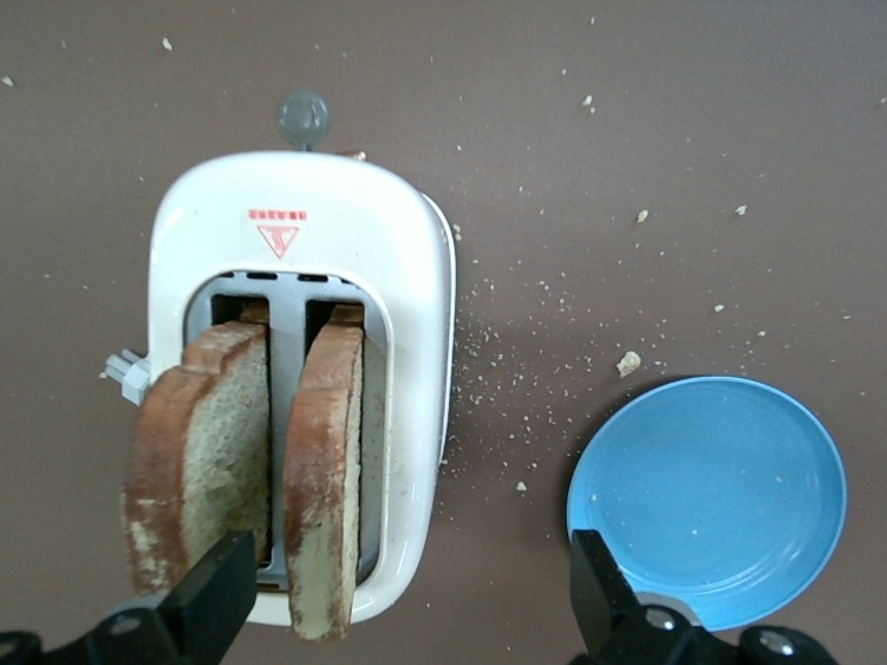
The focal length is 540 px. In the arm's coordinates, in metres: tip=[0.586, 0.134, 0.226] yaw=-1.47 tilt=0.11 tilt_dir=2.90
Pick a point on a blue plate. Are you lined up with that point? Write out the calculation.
Blue plate: pixel (710, 485)
Going straight down, the gripper lands at: (432, 438)
Error right in the picture ~ 0.196 m
Error up in the picture ~ -0.095 m
Picture right, in the arm's axes = (cos(yaw), sin(yaw)) = (cos(-1.47), sin(-1.47)) = (0.101, -0.995)
Picture up, in the arm's axes = (-sin(yaw), cos(yaw)) = (0.995, 0.101)
Move = error right * picture right + error up * picture up = 0.196 * (0.101, -0.995) + (-0.095) * (0.995, 0.101) = (-0.075, -0.205) m
New position = tip + move = (0.586, 0.134) + (-0.075, -0.205) = (0.511, -0.071) m
Length of the move = sqrt((-0.075)**2 + (-0.205)**2) = 0.218 m
Lined up (within 0.02 m)? 0.218 >= 0.02, so no
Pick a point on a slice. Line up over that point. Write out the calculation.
Slice: pixel (198, 464)
Going straight down, the gripper lands at: (432, 438)
Error right in the picture ~ -0.074 m
Error up in the picture ~ 0.018 m, after correcting for the viewing angle (in raw pixels, the point is below the landing spot)
Picture right, in the arm's axes = (cos(yaw), sin(yaw)) = (cos(-1.47), sin(-1.47)) = (0.101, -0.995)
Picture up, in the arm's axes = (-sin(yaw), cos(yaw)) = (0.995, 0.101)
Move = error right * picture right + error up * picture up = -0.074 * (0.101, -0.995) + 0.018 * (0.995, 0.101) = (0.010, 0.075) m
New position = tip + move = (0.586, 0.134) + (0.010, 0.075) = (0.596, 0.209) m
Length of the move = sqrt(0.010**2 + 0.075**2) = 0.076 m
Already lined up (within 0.02 m)? 0.076 >= 0.02, so no
